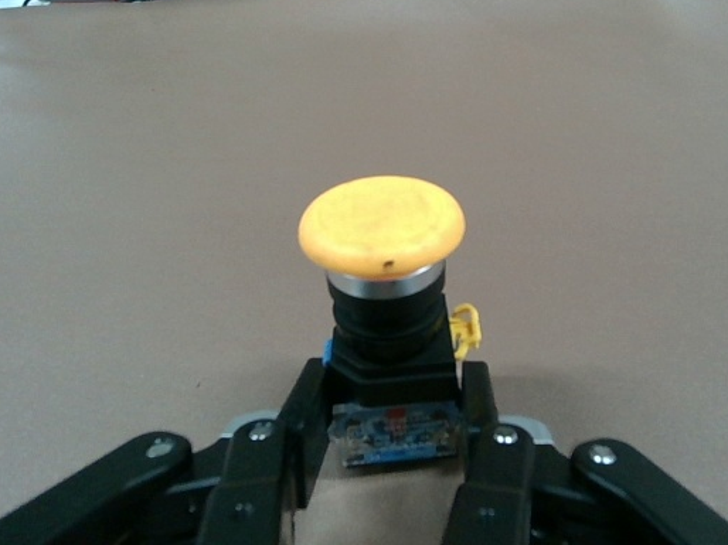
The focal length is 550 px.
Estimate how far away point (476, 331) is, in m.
0.153
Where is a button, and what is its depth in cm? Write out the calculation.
Location: (381, 231)
Opposite edges: (298, 228), (465, 228)
Span in pixels = 465 - 298 = 167 px
Physical span ~ 3.8 cm
Depth = focal length * physical span / span in pixels = 550 * 3.8 / 167 = 12.5 cm
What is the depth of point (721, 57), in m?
0.327
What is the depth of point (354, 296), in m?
0.125
